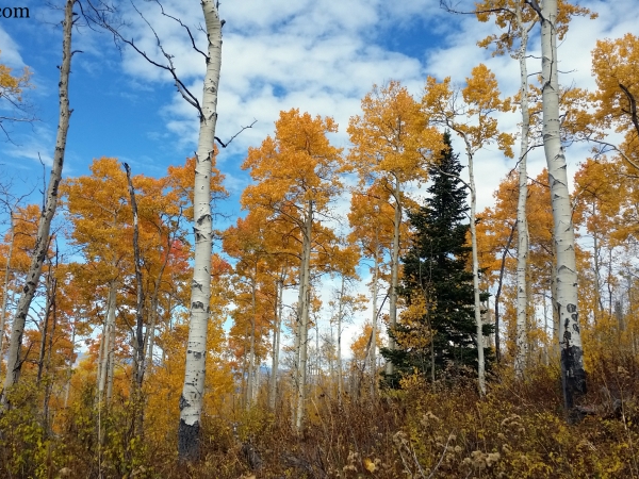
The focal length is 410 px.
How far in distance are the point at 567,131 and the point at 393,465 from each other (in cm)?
1241

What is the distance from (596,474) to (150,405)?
9.48 m

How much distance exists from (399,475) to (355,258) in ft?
34.4

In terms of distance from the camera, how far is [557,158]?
542 cm

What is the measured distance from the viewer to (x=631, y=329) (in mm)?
15817

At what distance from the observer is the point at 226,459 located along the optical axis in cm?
384

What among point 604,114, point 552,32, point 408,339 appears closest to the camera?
point 552,32

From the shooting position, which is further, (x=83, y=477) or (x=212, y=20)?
(x=212, y=20)

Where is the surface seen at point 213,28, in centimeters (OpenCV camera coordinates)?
(-144, -286, 548)

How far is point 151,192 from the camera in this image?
15272 mm

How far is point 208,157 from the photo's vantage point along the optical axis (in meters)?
5.14

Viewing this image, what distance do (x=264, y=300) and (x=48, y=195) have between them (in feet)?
48.3

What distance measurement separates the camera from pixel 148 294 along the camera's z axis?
598 inches

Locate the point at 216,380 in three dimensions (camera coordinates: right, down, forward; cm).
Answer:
(-318, 434, 1249)

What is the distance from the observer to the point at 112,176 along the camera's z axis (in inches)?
546

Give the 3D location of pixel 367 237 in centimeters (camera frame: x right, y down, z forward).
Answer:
(189, -6, 1634)

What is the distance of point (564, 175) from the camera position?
5394mm

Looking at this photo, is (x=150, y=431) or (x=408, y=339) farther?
(x=408, y=339)

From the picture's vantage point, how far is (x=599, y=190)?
13.8 meters

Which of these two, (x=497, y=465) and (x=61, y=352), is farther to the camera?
(x=61, y=352)

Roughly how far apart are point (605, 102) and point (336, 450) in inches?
564

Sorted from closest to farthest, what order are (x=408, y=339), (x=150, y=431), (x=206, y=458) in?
(x=206, y=458), (x=150, y=431), (x=408, y=339)

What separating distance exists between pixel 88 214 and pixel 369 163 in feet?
32.4
